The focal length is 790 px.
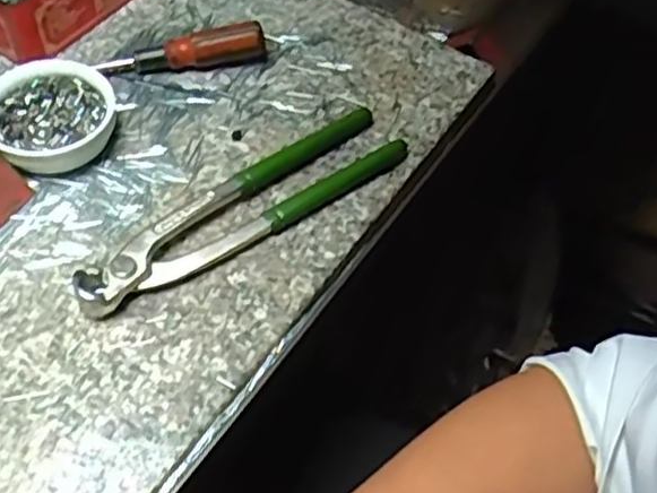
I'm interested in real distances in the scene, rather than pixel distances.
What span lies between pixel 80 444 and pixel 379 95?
0.895 ft

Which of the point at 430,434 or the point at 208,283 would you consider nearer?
the point at 430,434

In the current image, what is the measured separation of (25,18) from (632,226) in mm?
1015

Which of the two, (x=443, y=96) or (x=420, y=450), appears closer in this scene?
(x=420, y=450)

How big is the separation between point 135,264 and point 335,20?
0.789ft

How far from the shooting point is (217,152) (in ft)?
1.508

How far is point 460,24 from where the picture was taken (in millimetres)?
580

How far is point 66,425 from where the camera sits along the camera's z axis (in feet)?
1.165

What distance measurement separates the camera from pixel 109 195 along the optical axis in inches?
17.17

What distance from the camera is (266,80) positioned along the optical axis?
49.8cm

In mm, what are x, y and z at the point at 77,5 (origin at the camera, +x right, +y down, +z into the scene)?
(-161, -155, 503)

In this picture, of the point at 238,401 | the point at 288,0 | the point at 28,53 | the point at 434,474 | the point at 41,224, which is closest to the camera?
the point at 434,474

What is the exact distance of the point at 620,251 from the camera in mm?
1252

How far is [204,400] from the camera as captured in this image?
36.8 cm

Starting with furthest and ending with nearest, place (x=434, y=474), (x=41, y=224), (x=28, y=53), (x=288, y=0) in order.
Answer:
1. (x=288, y=0)
2. (x=28, y=53)
3. (x=41, y=224)
4. (x=434, y=474)

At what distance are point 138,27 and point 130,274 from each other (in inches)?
8.34

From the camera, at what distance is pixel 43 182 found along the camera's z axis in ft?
1.436

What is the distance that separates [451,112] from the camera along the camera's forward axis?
0.489 metres

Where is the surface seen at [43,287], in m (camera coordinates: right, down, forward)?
(-0.144, 0.021, 0.399)

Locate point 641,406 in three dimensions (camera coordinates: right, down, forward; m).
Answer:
(0.126, 0.065, 0.320)

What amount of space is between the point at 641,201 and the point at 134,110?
0.911m

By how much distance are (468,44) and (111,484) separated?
1.177 feet
